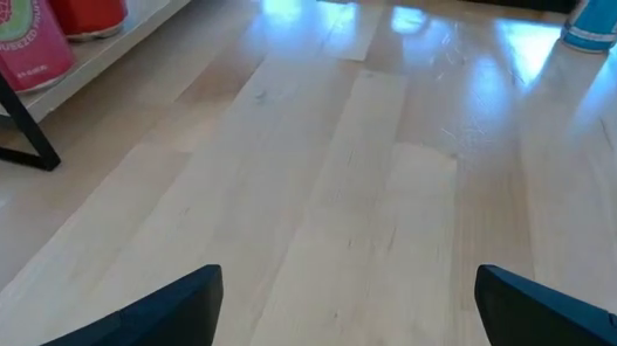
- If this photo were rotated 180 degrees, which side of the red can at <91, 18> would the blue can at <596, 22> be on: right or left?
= left
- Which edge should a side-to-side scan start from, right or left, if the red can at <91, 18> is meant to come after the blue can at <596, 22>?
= right
